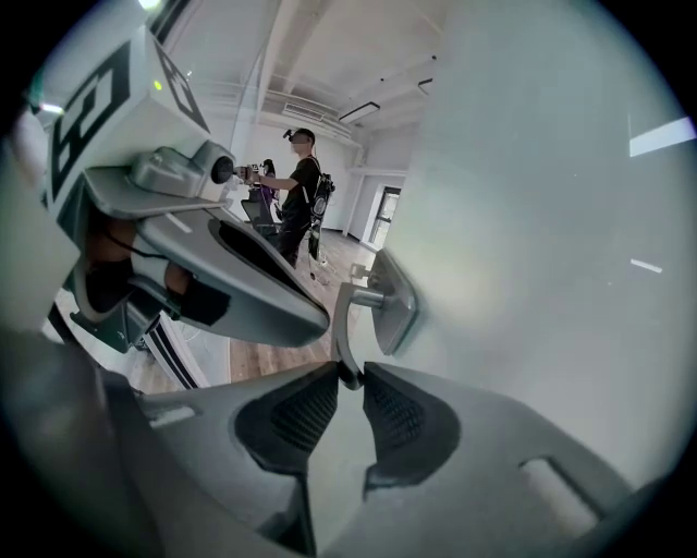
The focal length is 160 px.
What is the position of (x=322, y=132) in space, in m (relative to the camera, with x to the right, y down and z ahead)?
(-0.697, -3.784, 3.410)

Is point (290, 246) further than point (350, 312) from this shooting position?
No

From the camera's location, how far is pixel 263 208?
2157 millimetres

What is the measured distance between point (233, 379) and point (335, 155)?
17.199 feet

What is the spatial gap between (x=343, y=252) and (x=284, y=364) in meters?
2.831

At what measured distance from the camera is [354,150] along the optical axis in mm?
4154

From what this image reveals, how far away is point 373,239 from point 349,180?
76.75 inches

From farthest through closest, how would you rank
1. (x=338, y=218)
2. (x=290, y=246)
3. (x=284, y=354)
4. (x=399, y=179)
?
(x=338, y=218), (x=399, y=179), (x=290, y=246), (x=284, y=354)

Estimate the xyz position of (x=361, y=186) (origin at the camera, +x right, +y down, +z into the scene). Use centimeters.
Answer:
(32.9, -271.5, 449.8)

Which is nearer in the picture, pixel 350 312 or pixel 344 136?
pixel 350 312

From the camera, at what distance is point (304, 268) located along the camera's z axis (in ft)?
8.002

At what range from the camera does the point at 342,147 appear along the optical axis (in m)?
3.984

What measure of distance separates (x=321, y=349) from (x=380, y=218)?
3985mm

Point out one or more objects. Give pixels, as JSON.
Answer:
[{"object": "lever", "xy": [342, 323]}]

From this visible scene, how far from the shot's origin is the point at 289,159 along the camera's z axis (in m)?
3.298

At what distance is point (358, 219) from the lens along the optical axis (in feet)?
15.321

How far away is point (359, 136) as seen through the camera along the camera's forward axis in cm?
389.2

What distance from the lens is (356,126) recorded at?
3585 mm
